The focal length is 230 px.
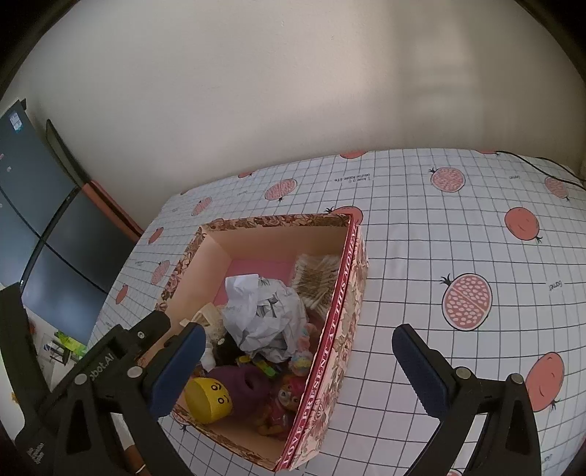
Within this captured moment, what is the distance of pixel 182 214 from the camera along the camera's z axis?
1.934ft

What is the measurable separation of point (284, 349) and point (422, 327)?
0.474 feet

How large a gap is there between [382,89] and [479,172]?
0.813 feet

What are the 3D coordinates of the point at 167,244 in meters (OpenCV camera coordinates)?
(-0.337, -0.028, 0.518)

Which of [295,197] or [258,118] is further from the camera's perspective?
[258,118]

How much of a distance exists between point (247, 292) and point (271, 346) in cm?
6.0

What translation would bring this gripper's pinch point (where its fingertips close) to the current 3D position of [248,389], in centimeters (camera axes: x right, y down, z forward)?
(-4.4, 8.2, 4.1)

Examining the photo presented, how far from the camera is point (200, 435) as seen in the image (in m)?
0.200

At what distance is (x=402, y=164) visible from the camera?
1.175ft

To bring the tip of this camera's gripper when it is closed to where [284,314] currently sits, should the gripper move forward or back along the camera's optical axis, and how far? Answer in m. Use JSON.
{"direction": "forward", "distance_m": 0.085}

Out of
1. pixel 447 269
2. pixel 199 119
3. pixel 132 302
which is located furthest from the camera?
pixel 199 119

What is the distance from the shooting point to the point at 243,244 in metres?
0.313

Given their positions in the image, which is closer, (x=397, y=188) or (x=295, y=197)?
(x=397, y=188)

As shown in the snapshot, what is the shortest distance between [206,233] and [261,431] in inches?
10.73

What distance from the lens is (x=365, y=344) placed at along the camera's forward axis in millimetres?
215

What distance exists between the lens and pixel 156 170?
0.759 m

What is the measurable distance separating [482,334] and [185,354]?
25.5cm

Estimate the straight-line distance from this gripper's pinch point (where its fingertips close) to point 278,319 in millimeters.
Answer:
85

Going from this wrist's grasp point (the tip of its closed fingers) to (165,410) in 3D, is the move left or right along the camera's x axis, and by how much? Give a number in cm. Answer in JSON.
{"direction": "left", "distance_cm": 5.0}

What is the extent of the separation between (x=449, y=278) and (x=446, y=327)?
0.059 m

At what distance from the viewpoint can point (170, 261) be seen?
46.3cm

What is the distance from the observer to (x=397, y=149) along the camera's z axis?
0.391 m

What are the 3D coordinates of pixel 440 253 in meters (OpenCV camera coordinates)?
(0.177, -0.003, 0.236)

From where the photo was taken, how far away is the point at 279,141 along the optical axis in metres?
0.526

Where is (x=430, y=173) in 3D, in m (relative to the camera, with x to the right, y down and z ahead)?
(0.230, -0.141, 0.319)

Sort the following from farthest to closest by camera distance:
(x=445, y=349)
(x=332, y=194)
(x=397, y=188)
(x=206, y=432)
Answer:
(x=332, y=194) → (x=397, y=188) → (x=445, y=349) → (x=206, y=432)

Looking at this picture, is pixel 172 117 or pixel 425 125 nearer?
pixel 425 125
